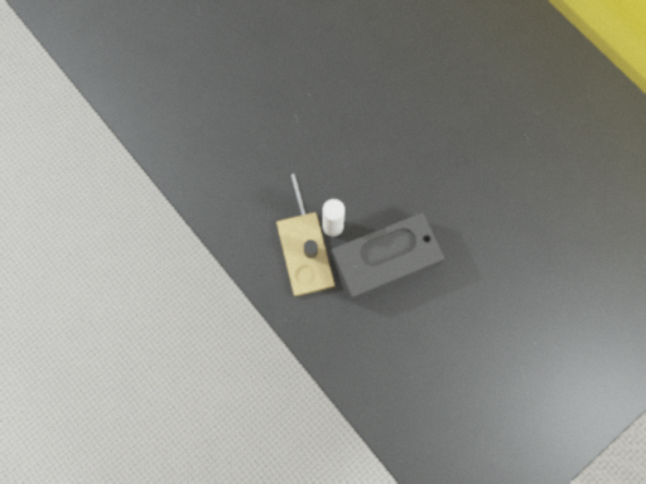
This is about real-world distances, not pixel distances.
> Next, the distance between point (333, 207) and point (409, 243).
5 inches
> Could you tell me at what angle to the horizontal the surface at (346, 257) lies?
0 deg
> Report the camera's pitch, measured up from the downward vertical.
15 deg
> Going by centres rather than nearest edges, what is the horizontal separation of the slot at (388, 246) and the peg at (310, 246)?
4 inches
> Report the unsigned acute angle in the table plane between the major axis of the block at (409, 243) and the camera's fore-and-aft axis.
68 deg
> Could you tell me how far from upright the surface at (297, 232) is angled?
90 deg
